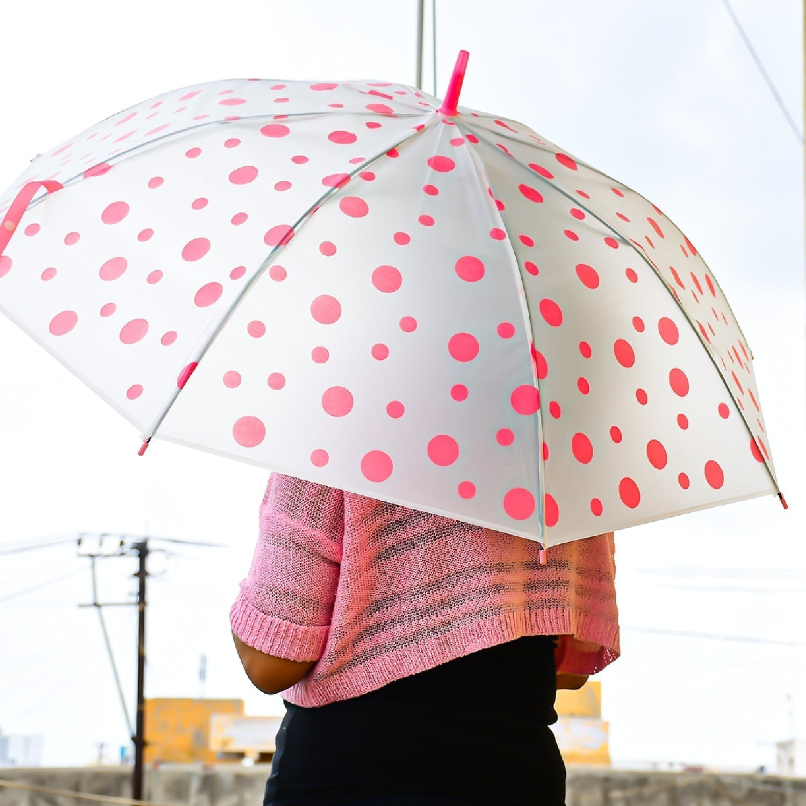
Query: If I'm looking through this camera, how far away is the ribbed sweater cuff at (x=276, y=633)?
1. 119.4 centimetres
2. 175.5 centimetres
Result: 2.
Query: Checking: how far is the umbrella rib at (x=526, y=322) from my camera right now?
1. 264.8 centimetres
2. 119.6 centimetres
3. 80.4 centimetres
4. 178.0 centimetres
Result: 4.
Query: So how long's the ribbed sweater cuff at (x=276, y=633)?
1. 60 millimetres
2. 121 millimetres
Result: 2.
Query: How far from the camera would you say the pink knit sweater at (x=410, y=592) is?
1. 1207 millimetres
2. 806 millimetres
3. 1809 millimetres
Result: 3.
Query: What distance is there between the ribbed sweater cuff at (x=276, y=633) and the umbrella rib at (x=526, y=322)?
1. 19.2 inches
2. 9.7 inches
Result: 1.
